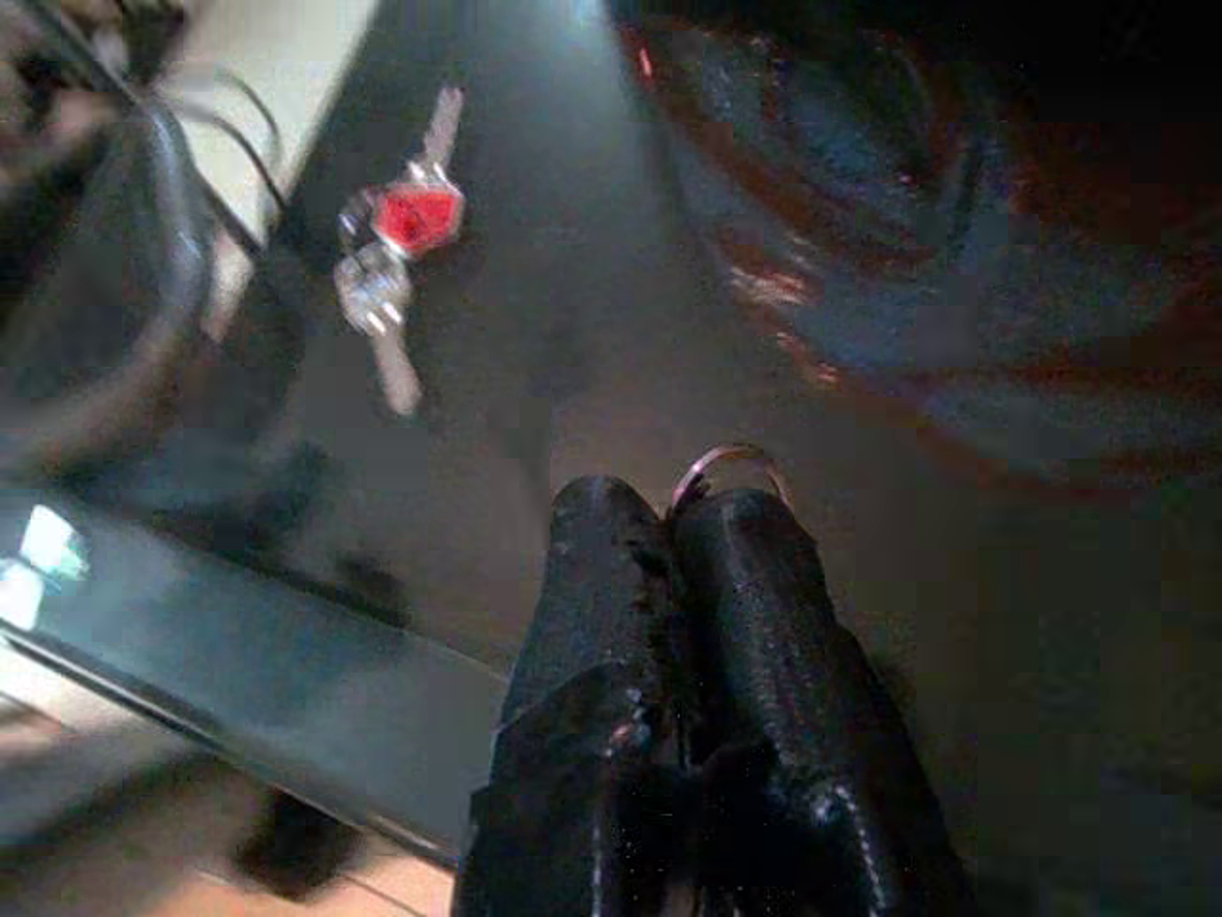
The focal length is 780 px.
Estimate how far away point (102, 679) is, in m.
0.18
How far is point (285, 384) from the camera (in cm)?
19.5
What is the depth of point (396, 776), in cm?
15.3
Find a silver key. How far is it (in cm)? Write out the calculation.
Position in the image: (371, 277)
Opposite edges: (361, 249), (414, 408)
Size in the image = √((414 - 361)² + (408 - 249)²) = 168 px
Actual size ≈ 4.1 cm
Depth = focal length × actual size / size in the image = 780 × 4.1 / 168 = 19.0 cm
